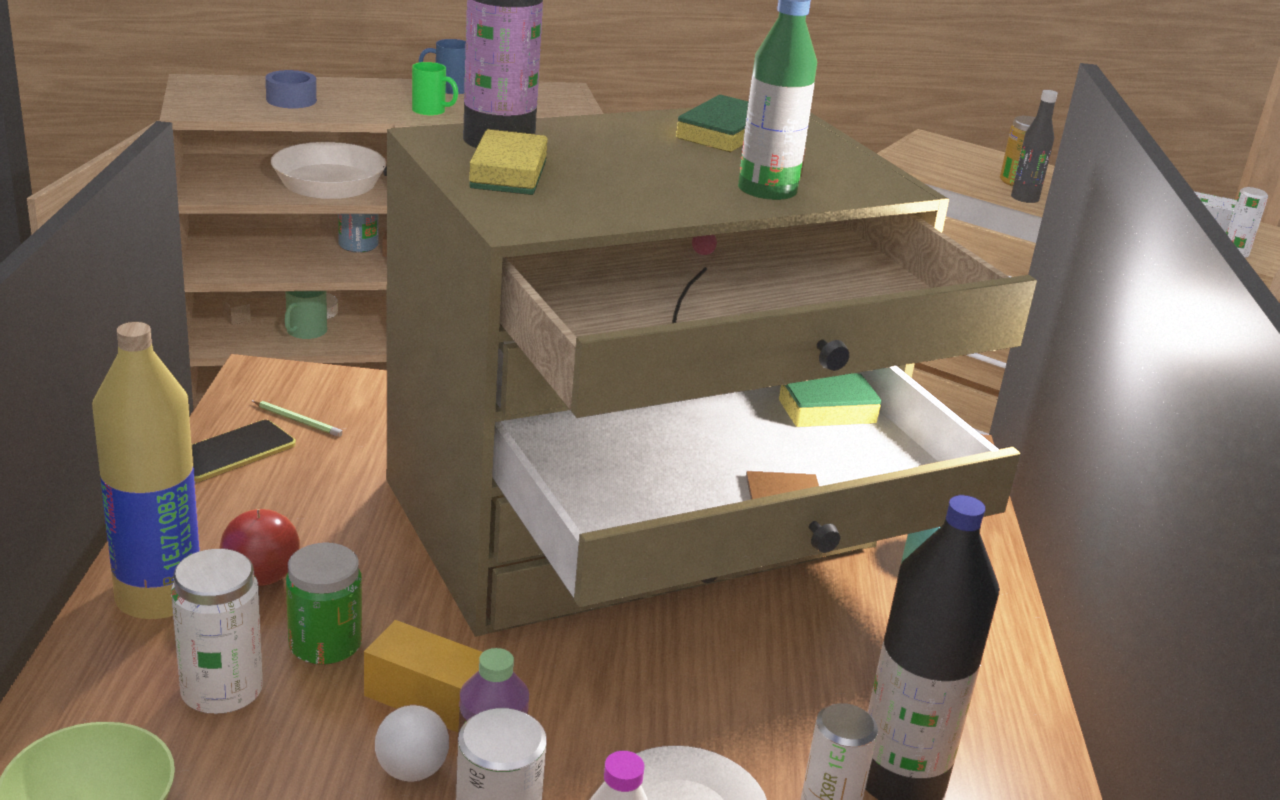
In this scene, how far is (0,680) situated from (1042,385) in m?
1.213

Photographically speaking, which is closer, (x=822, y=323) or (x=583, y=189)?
(x=822, y=323)

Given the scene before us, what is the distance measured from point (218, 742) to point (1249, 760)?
88.3 cm

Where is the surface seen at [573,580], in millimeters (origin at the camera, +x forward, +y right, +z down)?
(1261, -58, 159)

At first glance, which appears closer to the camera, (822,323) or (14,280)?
(822,323)

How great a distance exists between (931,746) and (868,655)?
9.18 inches

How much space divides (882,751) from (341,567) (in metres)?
0.545

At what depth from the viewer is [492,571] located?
58.02 inches

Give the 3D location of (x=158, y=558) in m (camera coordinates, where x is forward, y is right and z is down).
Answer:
(1.436, -0.482, 0.159)

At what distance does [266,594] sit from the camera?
1.521 meters

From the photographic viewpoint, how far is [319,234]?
10.675 feet

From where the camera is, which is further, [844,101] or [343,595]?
[844,101]

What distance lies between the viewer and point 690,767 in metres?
1.340

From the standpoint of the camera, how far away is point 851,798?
4.077 ft

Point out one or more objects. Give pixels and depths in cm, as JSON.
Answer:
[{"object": "jar", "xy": [217, 631], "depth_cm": 130.5}]

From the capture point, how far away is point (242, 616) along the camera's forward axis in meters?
1.313

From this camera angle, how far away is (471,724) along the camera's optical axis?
48.05 inches

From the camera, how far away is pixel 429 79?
2.928m
